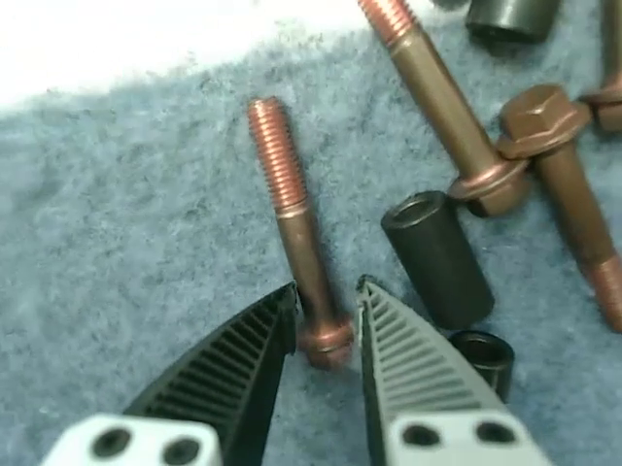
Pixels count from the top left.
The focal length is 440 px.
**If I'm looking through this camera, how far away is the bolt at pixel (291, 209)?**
112 millimetres.

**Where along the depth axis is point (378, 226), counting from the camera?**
121 millimetres.

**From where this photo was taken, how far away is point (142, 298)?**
131 millimetres.

